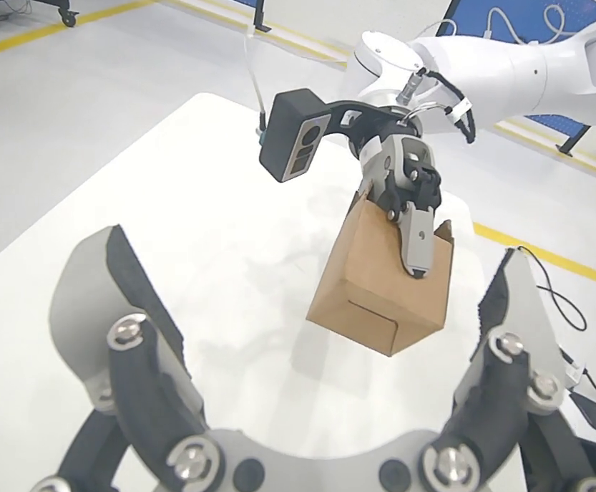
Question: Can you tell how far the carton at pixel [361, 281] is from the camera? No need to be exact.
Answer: 23cm

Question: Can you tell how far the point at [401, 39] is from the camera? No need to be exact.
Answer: 259cm

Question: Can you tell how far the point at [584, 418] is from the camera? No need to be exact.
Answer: 69cm

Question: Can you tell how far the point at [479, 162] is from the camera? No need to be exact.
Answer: 222cm

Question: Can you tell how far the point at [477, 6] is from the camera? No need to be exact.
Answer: 228cm

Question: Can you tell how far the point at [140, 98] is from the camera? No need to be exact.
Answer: 171cm

